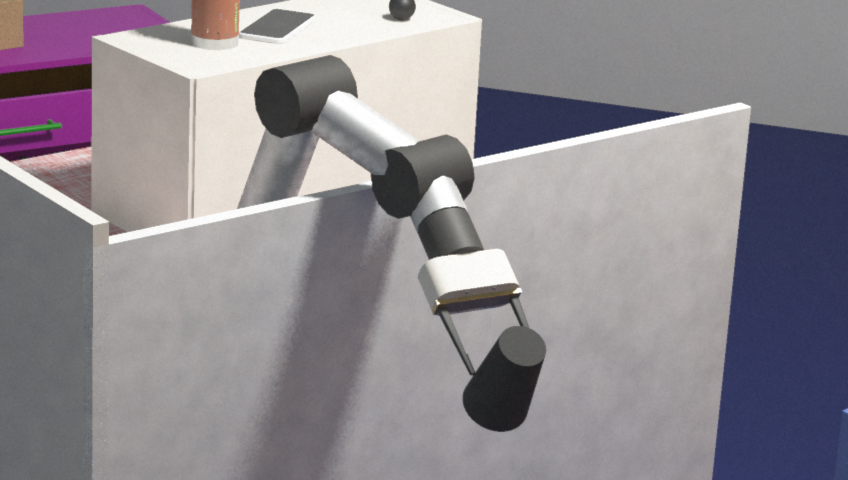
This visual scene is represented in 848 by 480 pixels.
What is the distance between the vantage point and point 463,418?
3.137 meters

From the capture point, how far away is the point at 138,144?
11.122 ft

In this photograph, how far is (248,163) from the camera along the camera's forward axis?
3.377m

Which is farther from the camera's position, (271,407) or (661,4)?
(661,4)

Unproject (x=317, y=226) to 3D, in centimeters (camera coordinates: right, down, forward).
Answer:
(-12.4, -1.6, 288.4)

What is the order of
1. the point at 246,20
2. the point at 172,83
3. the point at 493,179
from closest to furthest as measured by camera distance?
the point at 493,179 → the point at 172,83 → the point at 246,20

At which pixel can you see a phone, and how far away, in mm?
(277, 26), 3487 mm

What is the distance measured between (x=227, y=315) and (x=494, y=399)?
34.1 centimetres

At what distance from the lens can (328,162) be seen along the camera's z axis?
3.478 meters

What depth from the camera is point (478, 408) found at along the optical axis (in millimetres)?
2738

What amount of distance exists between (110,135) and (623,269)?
2.461 ft

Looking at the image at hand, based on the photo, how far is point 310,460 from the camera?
2996 mm

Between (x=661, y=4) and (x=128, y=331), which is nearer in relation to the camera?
(x=128, y=331)

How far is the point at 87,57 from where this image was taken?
15.531 feet

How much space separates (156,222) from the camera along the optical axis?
11.143 feet

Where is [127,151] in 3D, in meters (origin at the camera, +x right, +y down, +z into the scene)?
(-0.410, -0.122, 3.414)

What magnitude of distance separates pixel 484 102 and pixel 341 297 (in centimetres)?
362.1

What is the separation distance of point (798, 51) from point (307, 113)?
373.2cm
